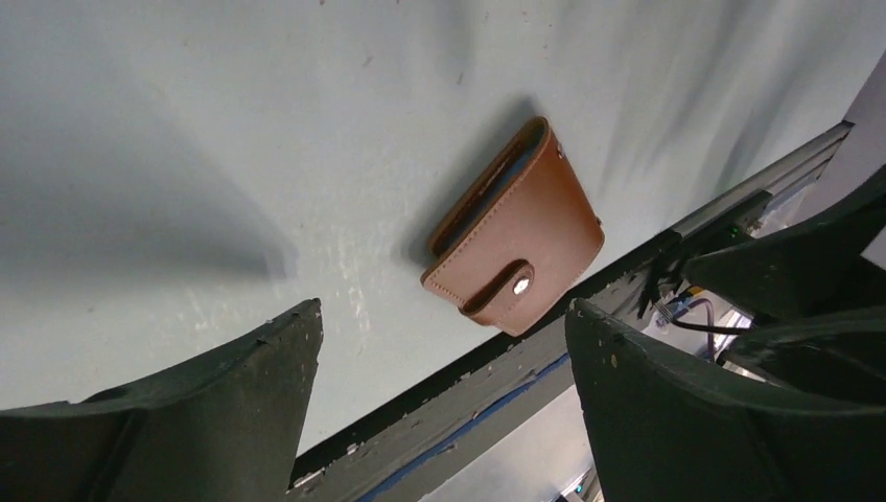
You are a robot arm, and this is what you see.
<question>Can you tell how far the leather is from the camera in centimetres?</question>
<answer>around 20 centimetres</answer>
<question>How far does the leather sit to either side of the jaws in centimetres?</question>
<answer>right 3 centimetres</answer>
